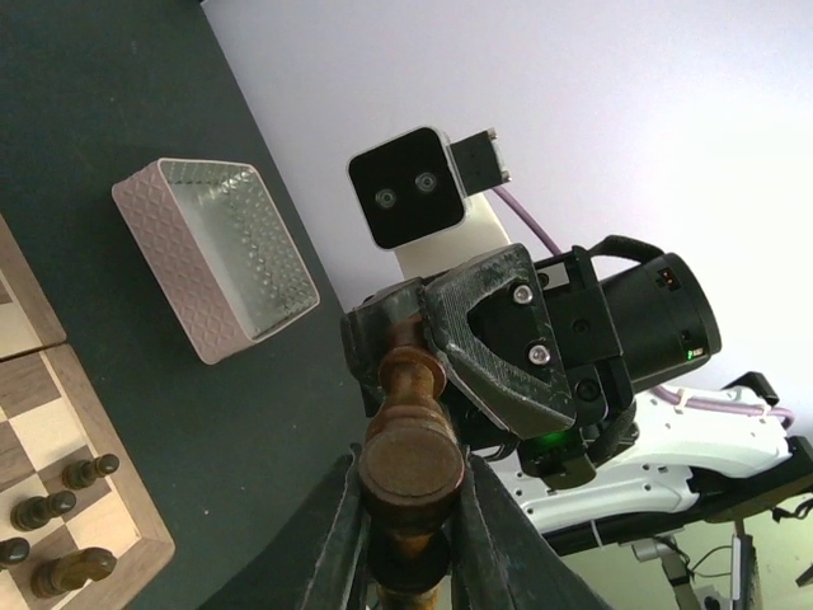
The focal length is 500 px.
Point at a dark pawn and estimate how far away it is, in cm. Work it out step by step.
Position in the image: (80, 475)
Edges: (62, 481), (118, 462)
Size in pixels = sqrt((118 - 62)**2 + (481 - 462)**2) = 59 px
Real size ~ 3.0 cm
Distance from the camera = focal length * real size / size in pixels = 500 * 3.0 / 59 = 25.4 cm
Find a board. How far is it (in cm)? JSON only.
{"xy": [55, 425], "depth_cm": 26.4}
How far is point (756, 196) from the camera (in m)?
0.665
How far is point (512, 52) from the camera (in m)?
0.695
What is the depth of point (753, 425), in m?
0.384
